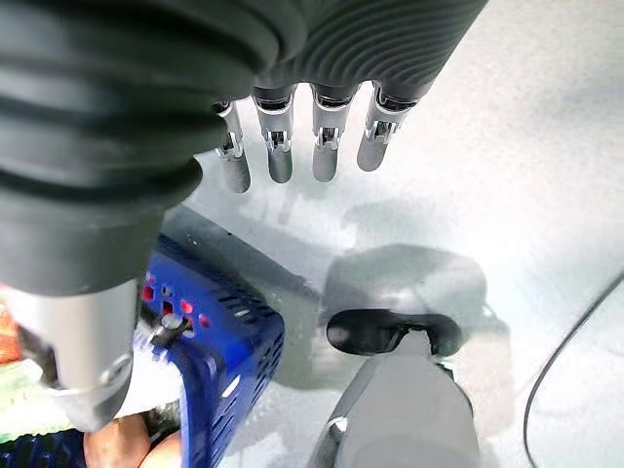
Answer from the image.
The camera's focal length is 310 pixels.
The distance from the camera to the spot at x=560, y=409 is 48.5 cm.
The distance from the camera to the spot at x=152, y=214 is 6.5 cm.
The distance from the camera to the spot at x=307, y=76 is 8.7 cm.
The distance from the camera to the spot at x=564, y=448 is 49.0 cm.
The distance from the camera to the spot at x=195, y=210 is 59.0 cm.
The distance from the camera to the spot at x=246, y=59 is 6.1 cm.
